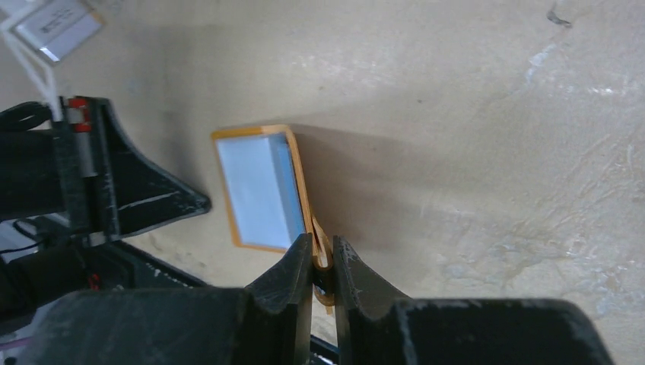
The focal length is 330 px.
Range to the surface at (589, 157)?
Its depth is about 169 mm.
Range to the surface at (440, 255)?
Its depth is about 217 mm.
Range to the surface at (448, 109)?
Its depth is about 194 mm.
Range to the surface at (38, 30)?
Its depth is about 184 mm.
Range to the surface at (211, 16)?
Its depth is about 254 mm.
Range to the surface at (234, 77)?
Its depth is about 257 mm.
